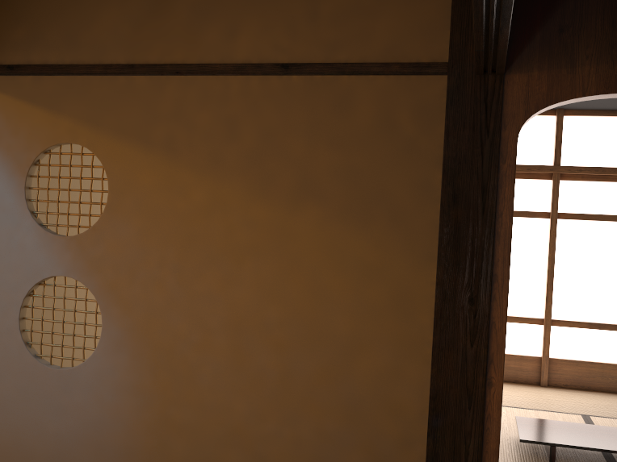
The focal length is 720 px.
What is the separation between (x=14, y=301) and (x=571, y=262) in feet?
29.8

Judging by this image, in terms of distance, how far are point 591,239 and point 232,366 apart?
8.88 m

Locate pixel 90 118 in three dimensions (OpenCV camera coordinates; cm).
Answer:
(-96, -50, 316)

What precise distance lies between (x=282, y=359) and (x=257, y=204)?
2.14 ft

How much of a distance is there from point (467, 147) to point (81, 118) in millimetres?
1684

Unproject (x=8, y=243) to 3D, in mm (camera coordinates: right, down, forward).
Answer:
(-1374, 56, 3261)

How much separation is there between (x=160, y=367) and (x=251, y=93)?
4.05ft

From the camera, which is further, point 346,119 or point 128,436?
point 128,436

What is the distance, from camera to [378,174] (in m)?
2.86

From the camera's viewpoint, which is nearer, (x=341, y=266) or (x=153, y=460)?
(x=341, y=266)

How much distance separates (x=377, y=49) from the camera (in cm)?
287

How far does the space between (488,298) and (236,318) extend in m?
1.03

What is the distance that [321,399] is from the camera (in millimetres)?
2913

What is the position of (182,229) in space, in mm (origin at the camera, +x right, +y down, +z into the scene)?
(-538, -7, 3058)

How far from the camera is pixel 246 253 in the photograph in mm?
2991

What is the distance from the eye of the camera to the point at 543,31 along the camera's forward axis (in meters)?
2.72

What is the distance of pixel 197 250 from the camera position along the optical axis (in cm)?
304

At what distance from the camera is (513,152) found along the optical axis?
9.00 ft

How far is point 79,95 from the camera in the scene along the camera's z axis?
3.18 metres

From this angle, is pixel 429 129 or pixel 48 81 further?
pixel 48 81

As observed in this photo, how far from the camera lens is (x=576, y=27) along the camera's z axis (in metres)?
2.69
